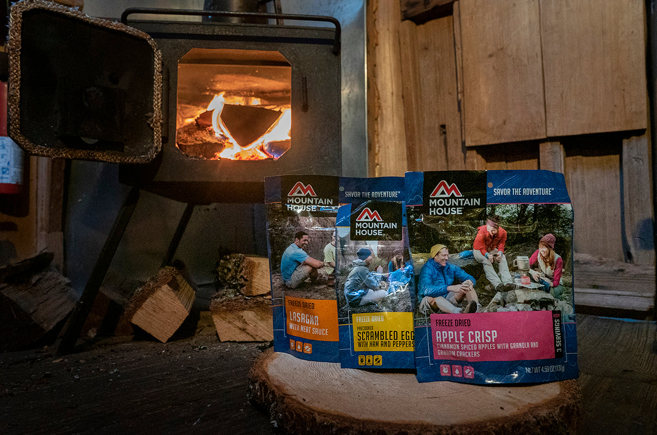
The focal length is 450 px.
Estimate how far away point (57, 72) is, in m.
0.754
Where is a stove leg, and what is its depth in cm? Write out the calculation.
Pixel: (98, 274)
Opposite edges: (61, 354), (136, 187)
Size in the image = sqrt((136 - 61)**2 + (354 - 187)**2) = 183 px
True size ~ 33.5 cm
Depth = focal length * true size / size in the image = 450 * 33.5 / 183 = 82.4 cm
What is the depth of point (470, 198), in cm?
53.3
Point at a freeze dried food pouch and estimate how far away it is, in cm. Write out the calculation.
Pixel: (491, 276)
Opposite edges: (477, 172), (505, 381)
Size in the image = sqrt((505 - 477)**2 + (381 - 172)**2) = 211 px
True size ~ 24.6 cm
Depth = focal length * true size / size in the image = 450 * 24.6 / 211 = 52.5 cm
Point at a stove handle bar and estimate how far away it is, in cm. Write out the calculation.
Pixel: (239, 15)
Opposite edges: (122, 11), (339, 27)
Size in the image = sqrt((339 - 122)**2 + (27 - 11)**2) = 218 px
True size ~ 41.9 cm
Depth = focal length * true size / size in the image = 450 * 41.9 / 218 = 86.5 cm
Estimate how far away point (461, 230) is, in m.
0.534
